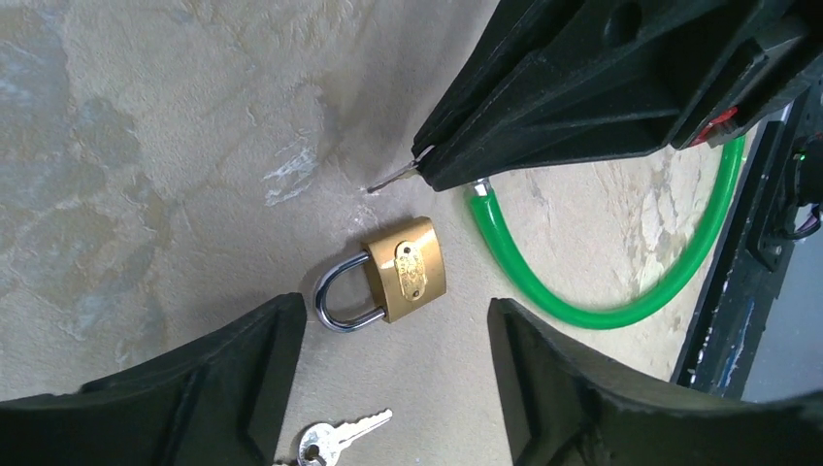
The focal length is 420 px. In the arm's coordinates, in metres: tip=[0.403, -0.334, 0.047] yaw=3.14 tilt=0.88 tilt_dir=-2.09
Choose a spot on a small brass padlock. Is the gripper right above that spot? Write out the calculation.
Small brass padlock: at (405, 282)
Spot straight below the gripper: (359, 286)
Error right in the image: about 0.015 m
Error up in the image: about 0.003 m
Image right, in the arm's axes = (cos(yaw), sin(yaw)) = (cos(3.14), sin(3.14)) = (-1.000, 0.002)
Image up, in the arm's axes = (-sin(yaw), cos(yaw)) = (-0.002, -1.000)
Move = error right * image right + error up * image up = 0.015 * (-1.000, 0.002) + 0.003 * (-0.002, -1.000) = (-0.015, -0.003) m
Goal = tip + move = (0.403, -0.334) + (-0.015, -0.003) = (0.388, -0.337) m
Distance to move = sqrt((-0.015)^2 + (-0.003)^2) = 0.015 m
Lined up (within 0.02 m)? 0.015 < 0.02, so yes
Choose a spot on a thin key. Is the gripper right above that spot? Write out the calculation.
Thin key: at (393, 179)
Spot straight below the gripper: (359, 286)
Error right in the image: about 0.014 m
Error up in the image: about 0.045 m
Image right, in the arm's axes = (cos(yaw), sin(yaw)) = (cos(3.14), sin(3.14)) = (-1.000, 0.002)
Image up, in the arm's axes = (-sin(yaw), cos(yaw)) = (-0.002, -1.000)
Move = error right * image right + error up * image up = 0.014 * (-1.000, 0.002) + 0.045 * (-0.002, -1.000) = (-0.014, -0.045) m
Goal = tip + move = (0.403, -0.334) + (-0.014, -0.045) = (0.389, -0.379) m
Distance to move = sqrt((-0.014)^2 + (-0.045)^2) = 0.047 m
Lined up (within 0.02 m)? 0.047 >= 0.02, so no
